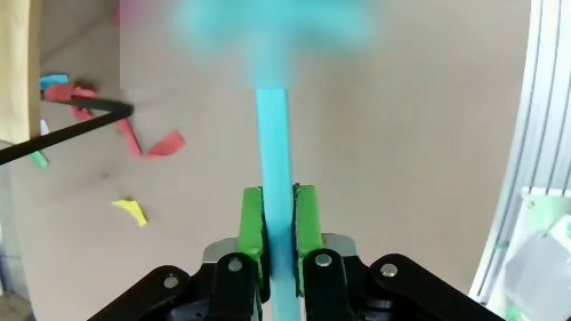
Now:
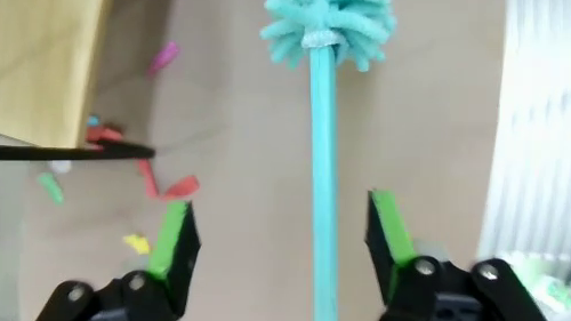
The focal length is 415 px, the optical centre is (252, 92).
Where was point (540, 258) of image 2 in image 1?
[560, 195]
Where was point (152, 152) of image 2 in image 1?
[130, 109]
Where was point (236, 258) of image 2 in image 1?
[233, 217]
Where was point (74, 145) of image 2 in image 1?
[28, 136]
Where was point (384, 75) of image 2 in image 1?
[388, 6]
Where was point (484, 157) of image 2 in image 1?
[506, 100]
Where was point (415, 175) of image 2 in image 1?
[427, 122]
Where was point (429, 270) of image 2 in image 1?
on the gripper
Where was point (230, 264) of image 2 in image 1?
[226, 223]
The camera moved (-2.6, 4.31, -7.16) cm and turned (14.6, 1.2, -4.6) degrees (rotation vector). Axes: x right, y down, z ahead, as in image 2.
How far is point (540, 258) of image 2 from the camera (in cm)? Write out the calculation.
Same point in image 1: (560, 195)
Lens distortion: too large to triangulate
Depth ≈ 48.1 cm
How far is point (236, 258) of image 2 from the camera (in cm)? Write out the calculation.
Same point in image 1: (233, 217)
Lens distortion: too large to triangulate
Depth ≈ 45.3 cm
